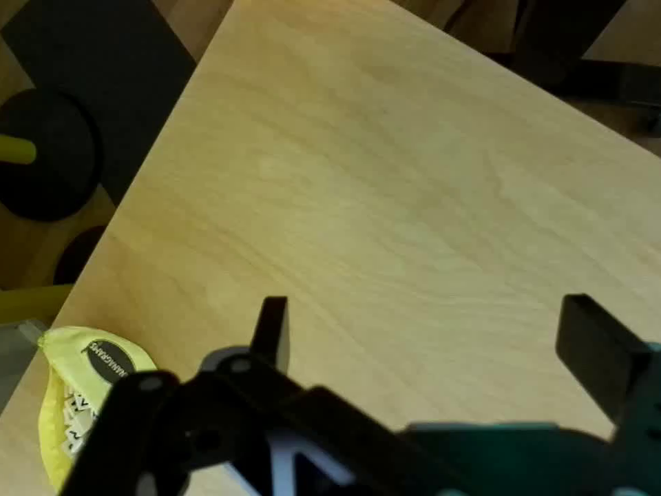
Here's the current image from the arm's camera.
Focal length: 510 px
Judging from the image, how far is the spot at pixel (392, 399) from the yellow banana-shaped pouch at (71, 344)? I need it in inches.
11.7 in
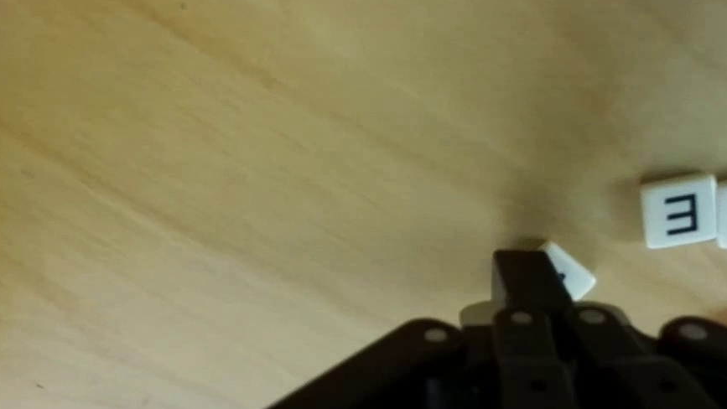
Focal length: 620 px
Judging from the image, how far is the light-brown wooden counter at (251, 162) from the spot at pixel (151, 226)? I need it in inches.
1.5 in
